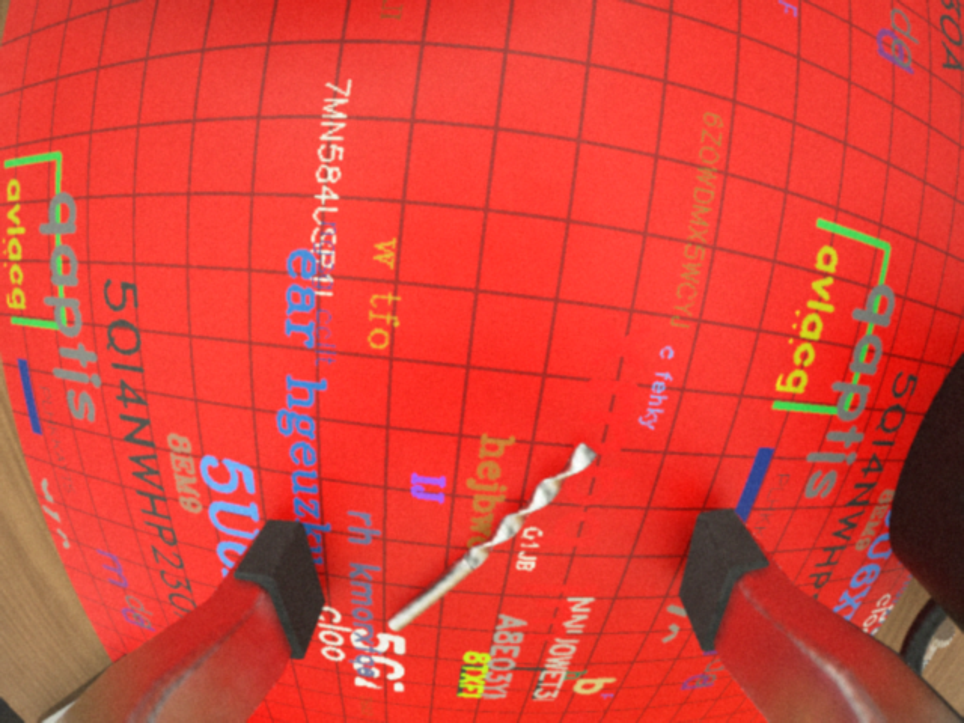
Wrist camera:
With respect to the gripper, is the bolt located on the left or on the right?
A: left
B: right
B
Would the gripper have to move left or right to meet pixel x=961, y=645?
A: left
B: right
B
How far in front of the tool tip does pixel x=961, y=645 sit along the tool axis, ignoring sideways offset?
1.2 centimeters.
Quick one: depth of the bolt?
A: 49.7 centimeters
B: 23.7 centimeters
C: 11.3 centimeters
C
By how much, and which way, is pixel x=902, y=606 off to the side of the gripper?
A: 15.0 centimeters left
B: 15.0 centimeters right
B
distance from fingertips to the drill bit?
1.0 centimeters.
